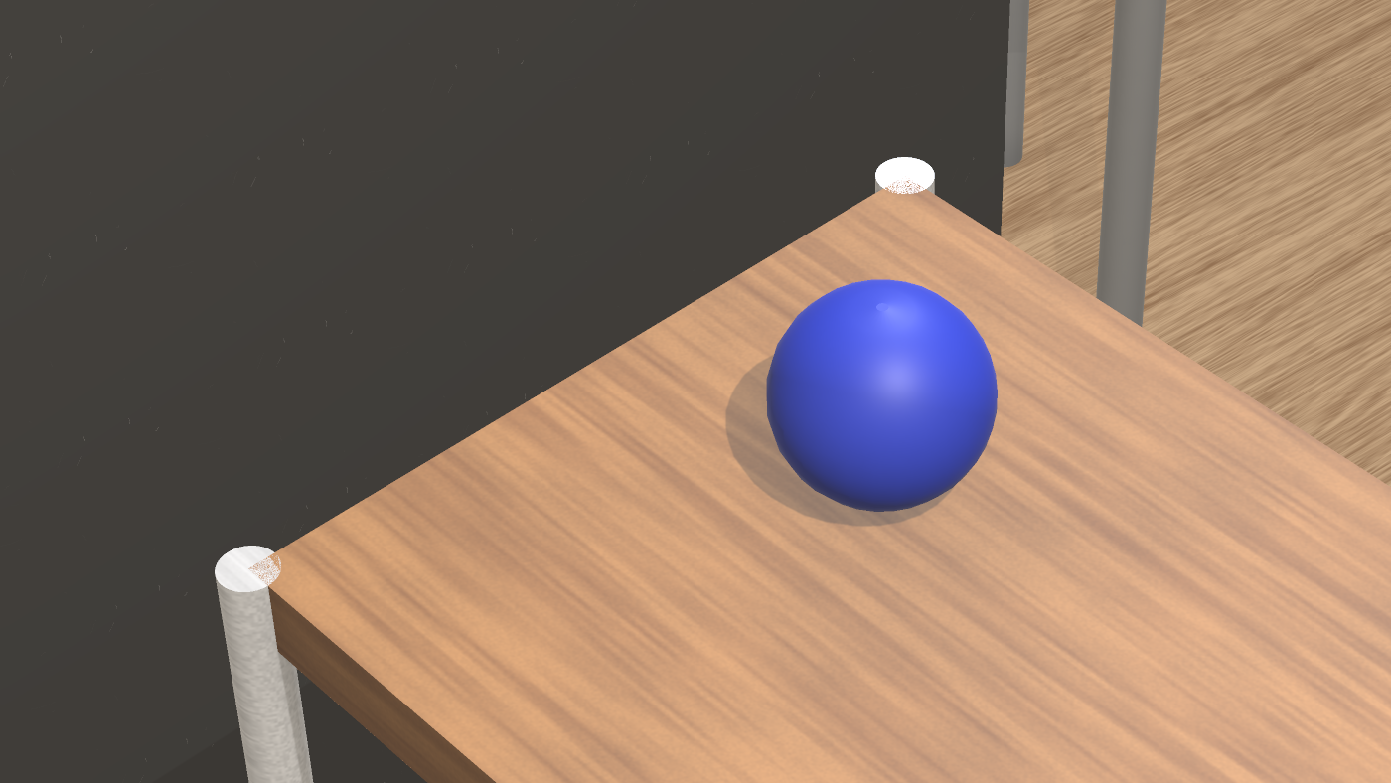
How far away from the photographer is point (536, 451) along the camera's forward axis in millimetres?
630

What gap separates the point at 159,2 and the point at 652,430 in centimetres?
21.6

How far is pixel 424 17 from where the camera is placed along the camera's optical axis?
2.776 feet

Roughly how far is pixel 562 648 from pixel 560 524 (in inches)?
1.18

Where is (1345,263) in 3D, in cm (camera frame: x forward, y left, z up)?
(238.2, -43.8, 8.6)

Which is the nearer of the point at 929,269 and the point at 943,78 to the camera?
the point at 929,269

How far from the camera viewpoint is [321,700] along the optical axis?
0.957 m

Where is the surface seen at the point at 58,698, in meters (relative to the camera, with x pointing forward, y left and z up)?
(0.891, 0.161, -0.077)

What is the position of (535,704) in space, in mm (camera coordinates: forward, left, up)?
(584, 26, -52)

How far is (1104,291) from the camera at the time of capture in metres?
2.057

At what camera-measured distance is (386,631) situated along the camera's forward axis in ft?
1.961

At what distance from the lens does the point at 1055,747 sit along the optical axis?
574mm

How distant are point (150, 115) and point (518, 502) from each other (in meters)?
0.225

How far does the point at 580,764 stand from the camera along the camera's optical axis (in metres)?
0.574

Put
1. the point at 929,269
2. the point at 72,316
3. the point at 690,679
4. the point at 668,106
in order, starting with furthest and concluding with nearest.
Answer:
the point at 668,106 > the point at 72,316 > the point at 929,269 > the point at 690,679

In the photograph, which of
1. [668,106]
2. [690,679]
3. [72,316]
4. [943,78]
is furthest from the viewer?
[943,78]

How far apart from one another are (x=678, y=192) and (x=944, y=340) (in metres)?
0.351

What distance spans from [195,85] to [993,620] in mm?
293

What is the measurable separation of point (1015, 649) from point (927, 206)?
0.389 ft

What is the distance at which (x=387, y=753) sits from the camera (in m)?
0.988

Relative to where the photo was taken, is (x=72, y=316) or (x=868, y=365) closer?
(x=868, y=365)

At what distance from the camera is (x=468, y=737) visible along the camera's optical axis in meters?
0.579

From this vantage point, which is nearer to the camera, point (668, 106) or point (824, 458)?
point (824, 458)
